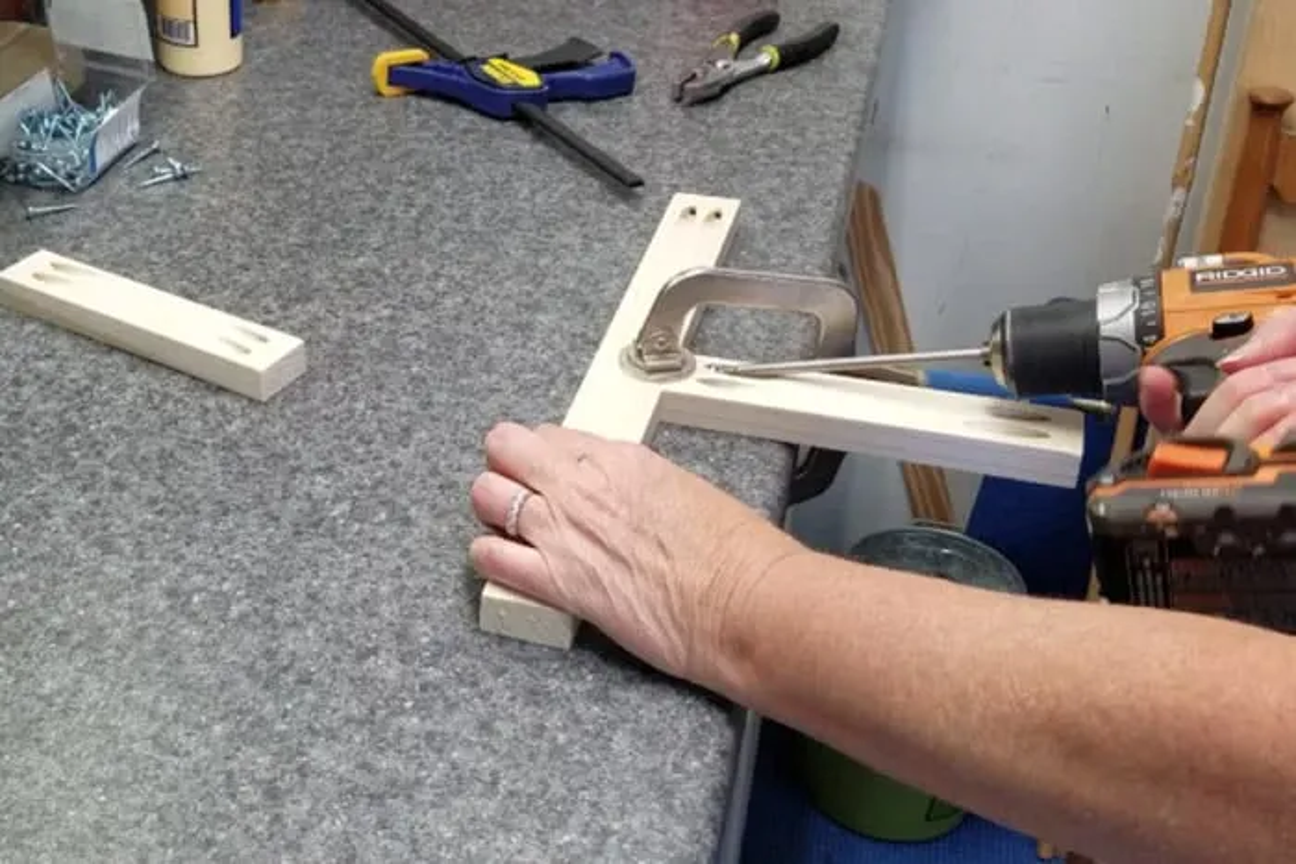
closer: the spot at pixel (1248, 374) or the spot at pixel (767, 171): The spot at pixel (1248, 374).
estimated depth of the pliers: 154cm.
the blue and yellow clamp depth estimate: 147cm.
